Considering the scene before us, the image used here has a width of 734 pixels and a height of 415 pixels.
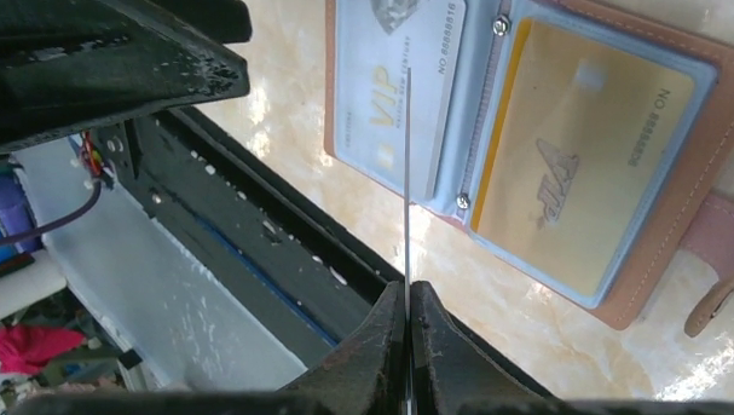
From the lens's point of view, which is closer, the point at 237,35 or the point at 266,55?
the point at 237,35

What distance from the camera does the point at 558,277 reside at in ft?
0.614

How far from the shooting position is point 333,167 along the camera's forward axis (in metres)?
0.275

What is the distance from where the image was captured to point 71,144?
56.5 cm

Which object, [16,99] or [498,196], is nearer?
[16,99]

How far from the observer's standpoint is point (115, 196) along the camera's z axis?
53.9 centimetres

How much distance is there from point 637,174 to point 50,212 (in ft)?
2.704

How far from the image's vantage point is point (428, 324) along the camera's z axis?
0.106m

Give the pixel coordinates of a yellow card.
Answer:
(571, 167)

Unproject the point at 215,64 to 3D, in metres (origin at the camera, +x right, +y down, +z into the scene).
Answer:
(-0.046, -0.044, 0.169)

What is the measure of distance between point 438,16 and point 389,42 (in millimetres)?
25

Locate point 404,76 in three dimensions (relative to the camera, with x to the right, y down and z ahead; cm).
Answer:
(1.5, -5.0, 20.0)

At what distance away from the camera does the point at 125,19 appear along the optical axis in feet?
0.506

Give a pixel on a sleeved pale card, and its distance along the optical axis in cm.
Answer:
[396,70], 20.1 cm

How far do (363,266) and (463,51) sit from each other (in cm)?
16.0

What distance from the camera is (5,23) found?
0.490 feet

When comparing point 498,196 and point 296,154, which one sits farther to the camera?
point 296,154

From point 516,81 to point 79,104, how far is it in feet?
0.443

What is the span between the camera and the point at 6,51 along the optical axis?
153mm
